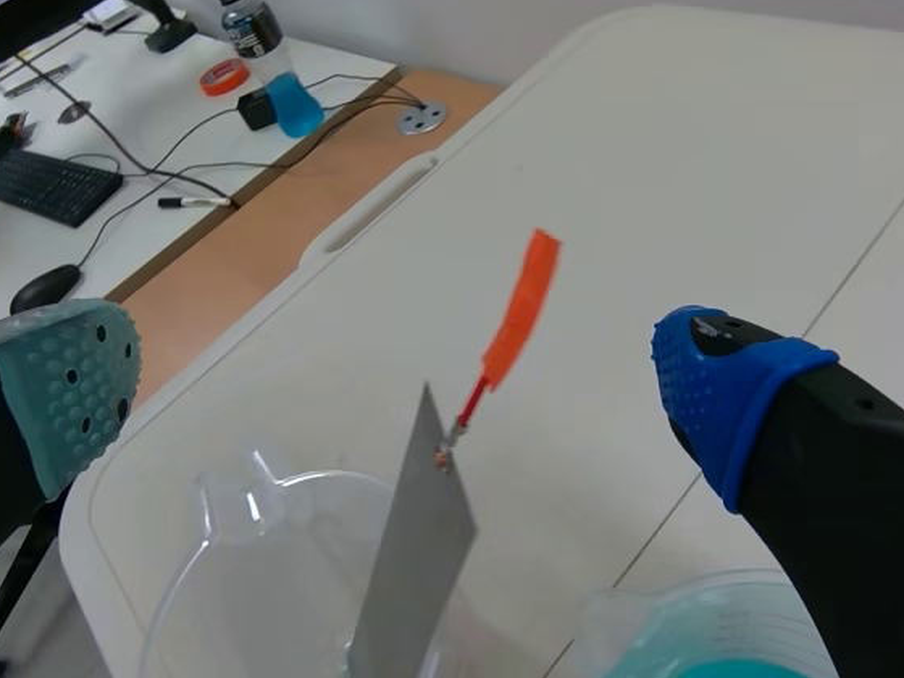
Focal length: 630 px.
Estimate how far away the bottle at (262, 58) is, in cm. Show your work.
Physical size ≈ 5.7 cm
Opposite edges: (249, 66), (286, 47)
Size in pixels = sqrt((286 - 249)^2 + (66 - 47)^2) = 42 px
Depth = focal length * physical size / size in pixels = 630 * 5.7 / 42 = 85.5 cm
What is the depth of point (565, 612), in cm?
24.0
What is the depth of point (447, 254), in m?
0.382
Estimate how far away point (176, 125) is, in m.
1.081
